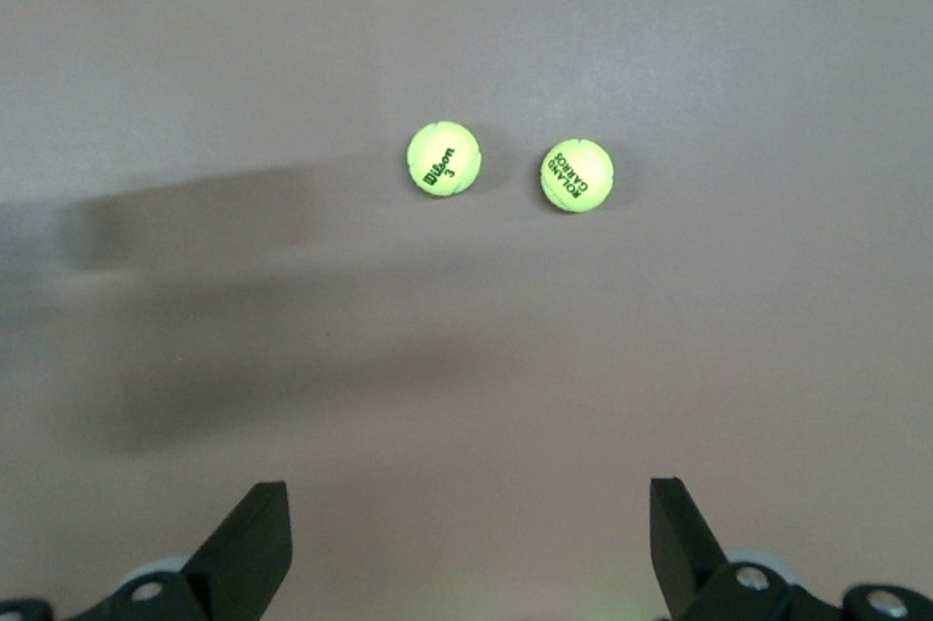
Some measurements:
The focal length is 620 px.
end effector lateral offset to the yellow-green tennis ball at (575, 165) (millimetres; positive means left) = -73
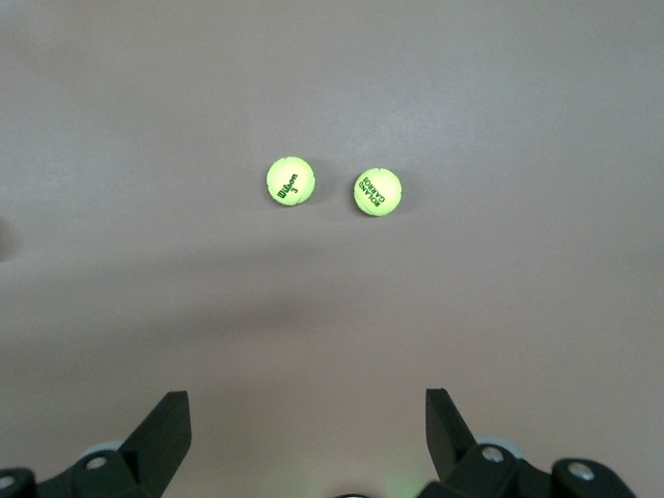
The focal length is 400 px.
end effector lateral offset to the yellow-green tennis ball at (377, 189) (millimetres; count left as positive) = -73
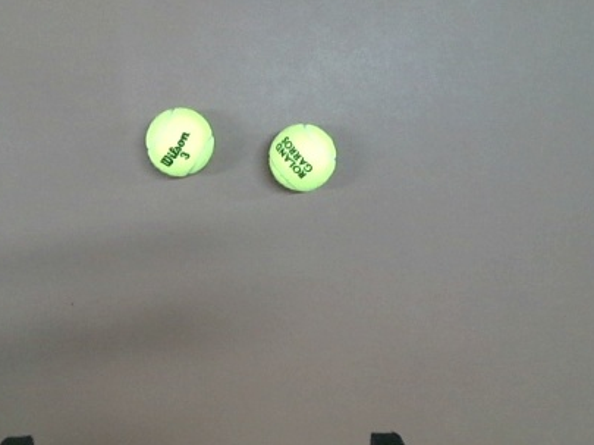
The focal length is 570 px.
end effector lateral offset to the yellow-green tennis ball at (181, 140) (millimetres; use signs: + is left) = +43
